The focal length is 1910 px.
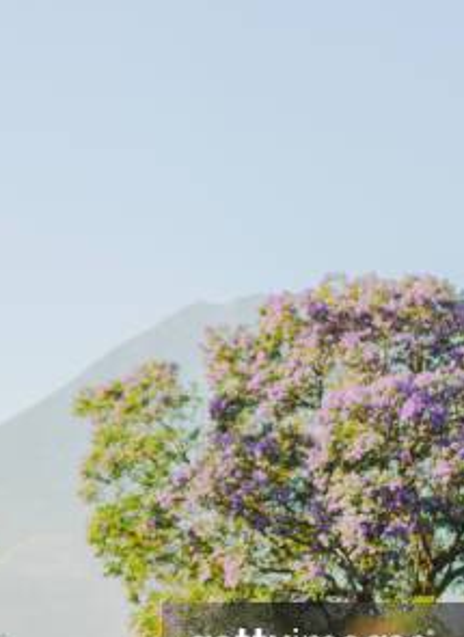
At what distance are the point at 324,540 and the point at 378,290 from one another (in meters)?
6.25

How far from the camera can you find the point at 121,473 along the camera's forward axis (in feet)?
161

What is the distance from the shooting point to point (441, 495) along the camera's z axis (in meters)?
43.1

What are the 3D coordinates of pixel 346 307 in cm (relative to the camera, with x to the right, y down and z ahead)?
(271, -25, 4532)

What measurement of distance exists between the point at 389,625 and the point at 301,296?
8165 millimetres

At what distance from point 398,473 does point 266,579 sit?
437cm

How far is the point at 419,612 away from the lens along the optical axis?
44566mm

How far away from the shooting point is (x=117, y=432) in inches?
1934

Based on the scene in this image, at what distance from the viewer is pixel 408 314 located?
44.8 meters

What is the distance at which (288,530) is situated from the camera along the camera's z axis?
43.7 metres

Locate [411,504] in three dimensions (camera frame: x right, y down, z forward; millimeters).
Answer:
(4033, 4172, 42775)

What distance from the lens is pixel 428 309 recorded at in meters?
44.9

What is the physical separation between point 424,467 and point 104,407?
10.1 metres

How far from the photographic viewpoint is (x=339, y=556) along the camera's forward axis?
4399 cm

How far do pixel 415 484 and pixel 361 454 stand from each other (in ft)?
5.52

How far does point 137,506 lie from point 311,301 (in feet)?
23.1

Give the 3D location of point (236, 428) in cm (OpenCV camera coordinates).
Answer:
(10, 263, 4558)

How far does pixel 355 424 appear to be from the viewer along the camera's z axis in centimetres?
4292
